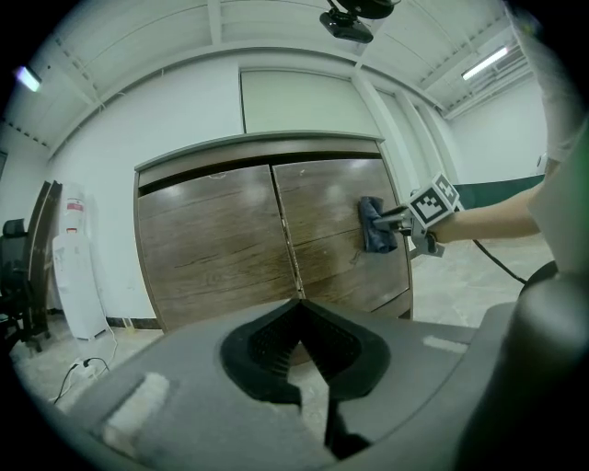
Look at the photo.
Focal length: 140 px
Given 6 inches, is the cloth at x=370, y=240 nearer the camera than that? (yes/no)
No.
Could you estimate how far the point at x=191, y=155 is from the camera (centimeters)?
Approximately 27.1 centimeters.
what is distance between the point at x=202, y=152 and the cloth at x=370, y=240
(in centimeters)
Approximately 48.0 centimeters.
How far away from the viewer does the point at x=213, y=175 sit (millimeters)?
Approximately 286 millimeters.
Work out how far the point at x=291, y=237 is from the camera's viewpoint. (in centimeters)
Approximately 31.5 centimeters.
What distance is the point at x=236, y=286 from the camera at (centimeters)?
Approximately 28.4 centimeters.
